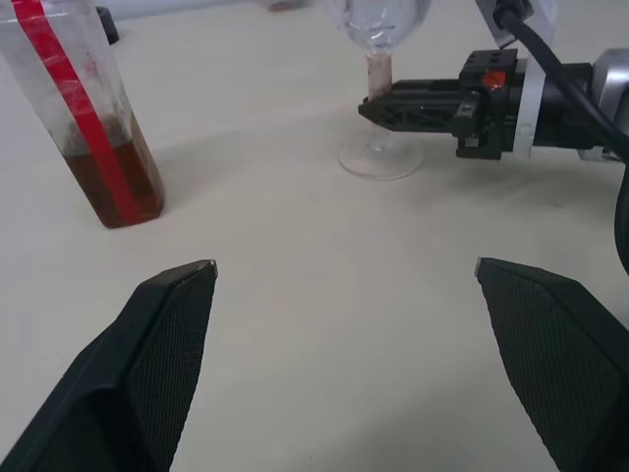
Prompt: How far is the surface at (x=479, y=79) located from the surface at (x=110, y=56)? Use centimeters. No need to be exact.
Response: 22 cm

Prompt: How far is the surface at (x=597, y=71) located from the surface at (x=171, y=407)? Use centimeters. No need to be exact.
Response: 25 cm

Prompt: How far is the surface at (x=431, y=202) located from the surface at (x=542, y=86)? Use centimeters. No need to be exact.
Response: 9 cm

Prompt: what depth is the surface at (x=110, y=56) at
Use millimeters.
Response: 226 mm

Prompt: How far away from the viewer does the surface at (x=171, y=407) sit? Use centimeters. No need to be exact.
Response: 7 cm

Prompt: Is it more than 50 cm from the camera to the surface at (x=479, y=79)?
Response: nope

